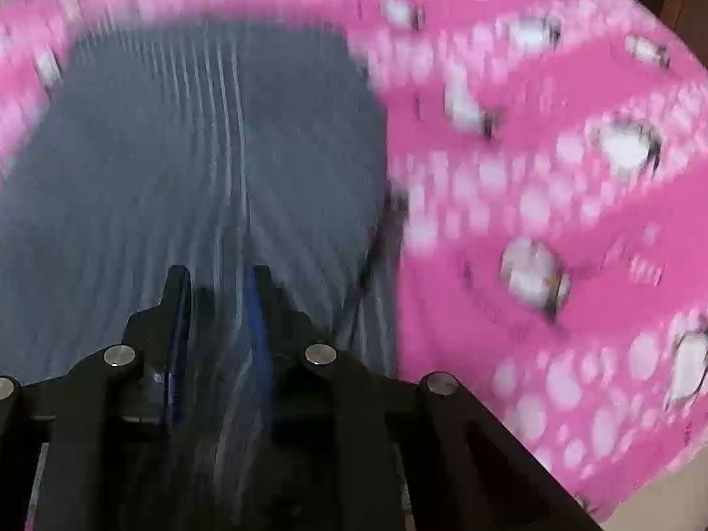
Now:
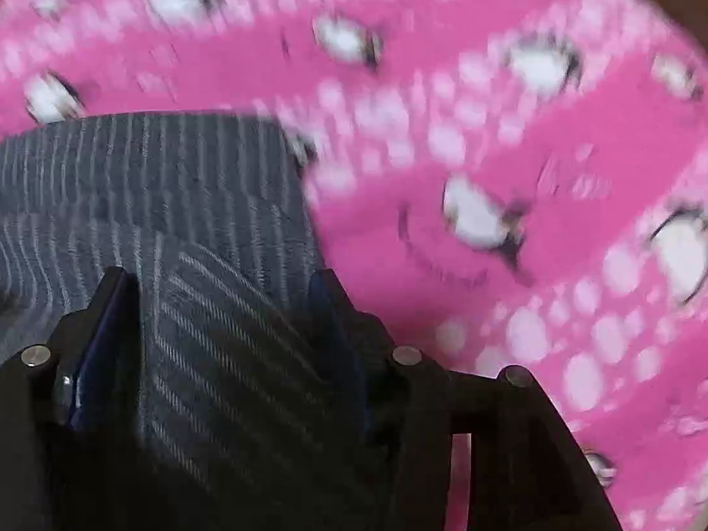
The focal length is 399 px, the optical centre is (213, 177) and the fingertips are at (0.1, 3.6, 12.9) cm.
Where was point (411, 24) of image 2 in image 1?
[448, 9]
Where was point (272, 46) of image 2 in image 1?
[352, 12]
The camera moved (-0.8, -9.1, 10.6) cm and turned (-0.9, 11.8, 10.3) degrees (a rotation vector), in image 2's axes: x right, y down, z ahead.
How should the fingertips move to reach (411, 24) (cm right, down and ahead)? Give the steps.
Same point in image 1: (448, 9)
Lens distortion: too large to triangulate
Estimated depth ~ 21.9 cm
Right of the camera ~ 12.7 cm
Down from the camera ~ -9.8 cm
From the fingertips = (right, down, depth) - fingertips = (12.7, -9.8, 21.9) - (0.1, 3.6, 12.9) = (12.6, -13.4, 9.0) cm
Would closing now pinch that exact spot? no
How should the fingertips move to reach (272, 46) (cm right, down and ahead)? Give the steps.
Same point in image 1: (352, 12)
Lens distortion: too large to triangulate
Estimated depth ~ 22.8 cm
Right of the camera ~ 3.6 cm
Down from the camera ~ -7.9 cm
From the fingertips = (right, down, depth) - fingertips = (3.6, -7.9, 22.8) - (0.1, 3.6, 12.9) = (3.5, -11.5, 9.9) cm
Would closing now pinch that exact spot? no
